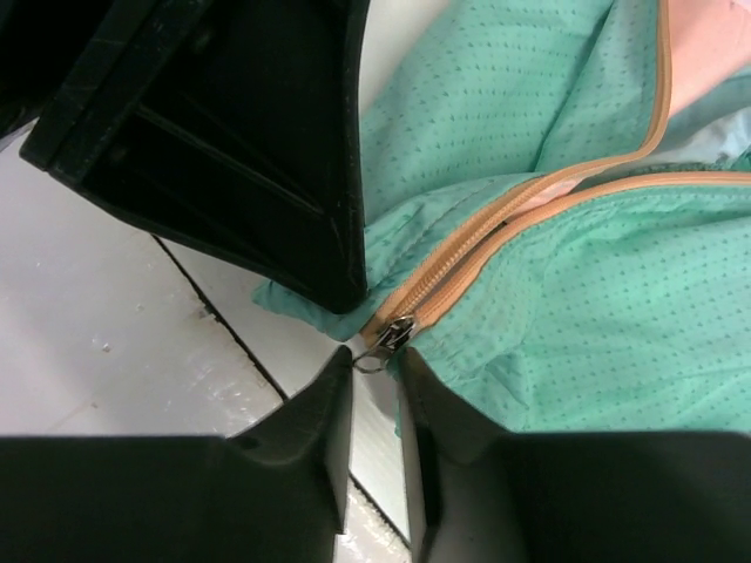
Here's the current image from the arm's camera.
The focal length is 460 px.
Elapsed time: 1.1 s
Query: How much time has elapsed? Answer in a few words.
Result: 1.1 seconds
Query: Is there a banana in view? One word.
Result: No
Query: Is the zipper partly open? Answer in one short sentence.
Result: Yes, the zipper is partly open.
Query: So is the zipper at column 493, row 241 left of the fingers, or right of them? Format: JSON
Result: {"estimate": "right"}
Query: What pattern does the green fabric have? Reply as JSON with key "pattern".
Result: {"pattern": "small dots"}
